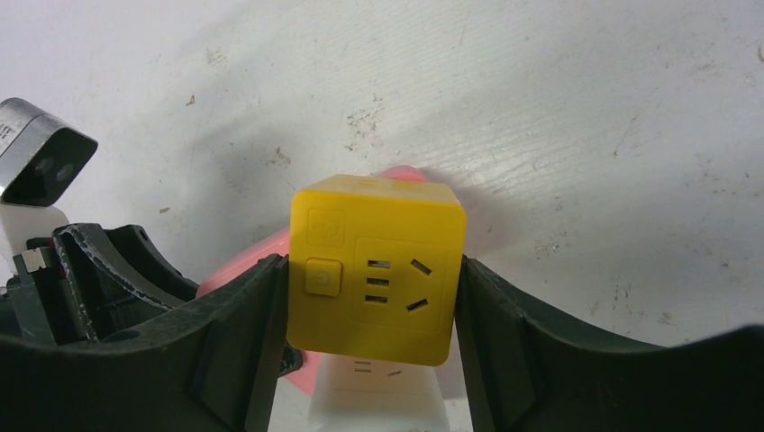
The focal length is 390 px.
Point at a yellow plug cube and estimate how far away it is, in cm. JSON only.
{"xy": [377, 227], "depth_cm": 12.8}
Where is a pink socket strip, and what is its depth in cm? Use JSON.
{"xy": [304, 377], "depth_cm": 20.9}
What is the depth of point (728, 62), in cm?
16.9
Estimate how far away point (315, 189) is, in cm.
13.2
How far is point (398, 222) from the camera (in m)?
0.13
